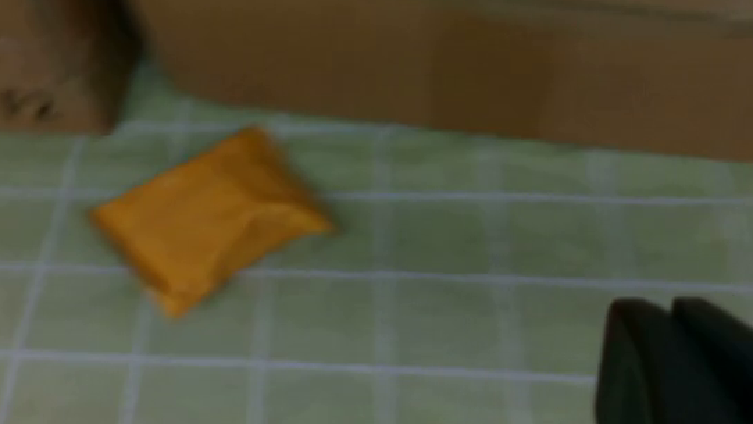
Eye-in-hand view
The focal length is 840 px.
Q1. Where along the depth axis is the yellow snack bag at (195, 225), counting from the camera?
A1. Its depth is about 35.8 centimetres.

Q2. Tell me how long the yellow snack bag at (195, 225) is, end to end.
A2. I'd put the yellow snack bag at (195, 225) at 8.3 centimetres.

